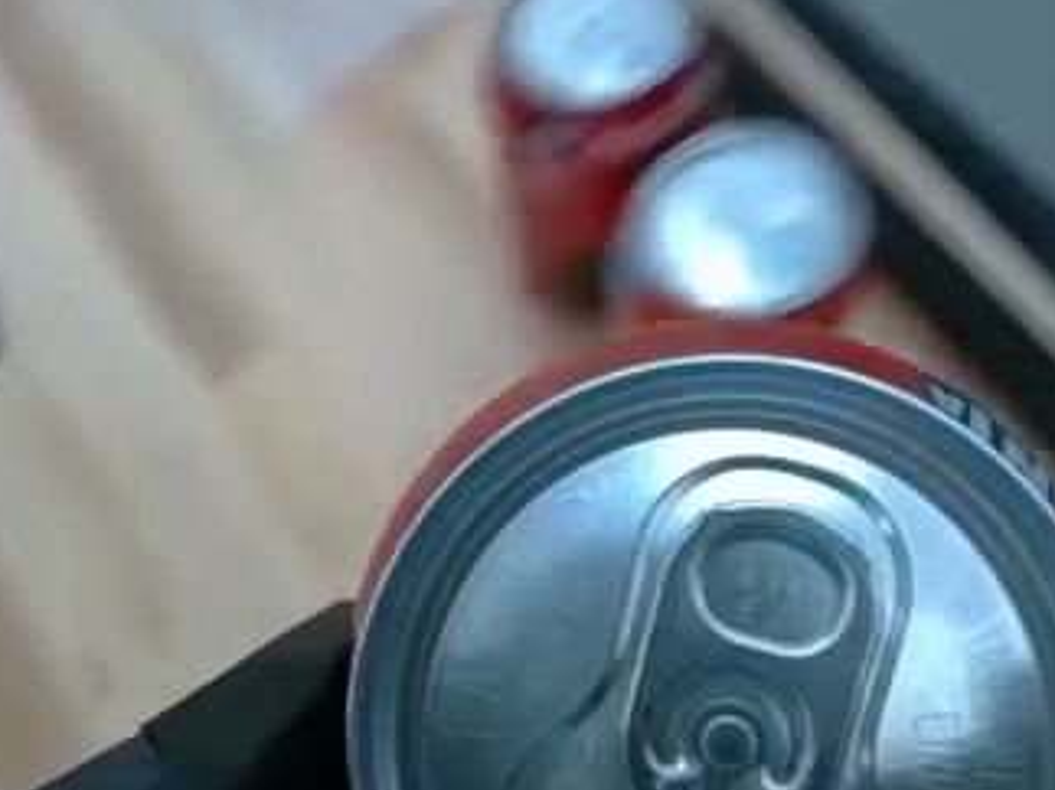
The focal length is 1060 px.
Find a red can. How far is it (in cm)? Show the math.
Position in the image: (743, 236)
Opposite edges: (626, 222), (874, 226)
Size in pixels = √((874 − 626)² + (226 − 222)²) = 248 px
True size ≈ 6.3 cm
Depth = focal length × true size ÷ size in pixels = 1060 × 6.3 ÷ 248 = 26.9 cm
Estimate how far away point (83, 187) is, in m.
0.43
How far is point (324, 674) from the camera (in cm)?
8.6
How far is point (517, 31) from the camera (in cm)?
29.2
